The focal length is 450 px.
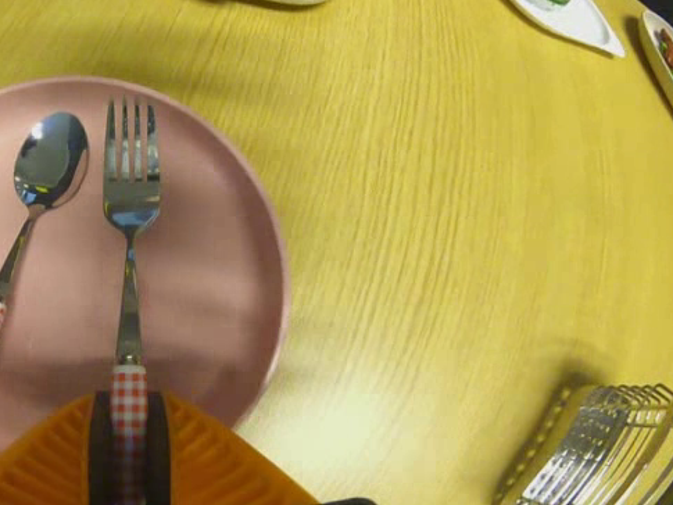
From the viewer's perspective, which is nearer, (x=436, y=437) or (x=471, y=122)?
(x=436, y=437)

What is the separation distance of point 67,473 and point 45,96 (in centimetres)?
18.9

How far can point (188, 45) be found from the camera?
8.86 inches

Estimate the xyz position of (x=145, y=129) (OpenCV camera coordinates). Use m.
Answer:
(-0.085, -0.066, 0.188)

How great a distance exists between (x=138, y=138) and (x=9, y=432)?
0.545 ft

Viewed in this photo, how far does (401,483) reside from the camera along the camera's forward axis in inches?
7.79

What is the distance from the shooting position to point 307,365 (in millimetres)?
198

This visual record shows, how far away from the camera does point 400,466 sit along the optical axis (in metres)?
0.200

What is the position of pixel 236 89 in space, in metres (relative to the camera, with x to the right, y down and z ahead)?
(-0.048, -0.099, 0.225)

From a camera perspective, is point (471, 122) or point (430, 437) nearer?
point (430, 437)

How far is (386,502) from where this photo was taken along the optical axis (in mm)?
194

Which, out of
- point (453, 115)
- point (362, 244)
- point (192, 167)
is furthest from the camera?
point (453, 115)

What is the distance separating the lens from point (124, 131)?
0.184 metres

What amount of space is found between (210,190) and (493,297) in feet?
0.518

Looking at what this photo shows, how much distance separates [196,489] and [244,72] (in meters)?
0.226

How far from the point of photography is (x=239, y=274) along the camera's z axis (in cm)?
19.0

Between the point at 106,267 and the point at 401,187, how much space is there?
0.498 ft

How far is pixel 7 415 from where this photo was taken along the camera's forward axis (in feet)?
0.479

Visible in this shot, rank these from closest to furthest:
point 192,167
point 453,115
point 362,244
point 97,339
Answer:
point 97,339 < point 192,167 < point 362,244 < point 453,115

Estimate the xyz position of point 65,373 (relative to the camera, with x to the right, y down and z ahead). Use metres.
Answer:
(-0.108, 0.062, 0.160)

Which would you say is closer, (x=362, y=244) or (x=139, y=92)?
(x=139, y=92)

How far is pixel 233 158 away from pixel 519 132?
0.191m

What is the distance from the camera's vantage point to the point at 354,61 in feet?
0.819
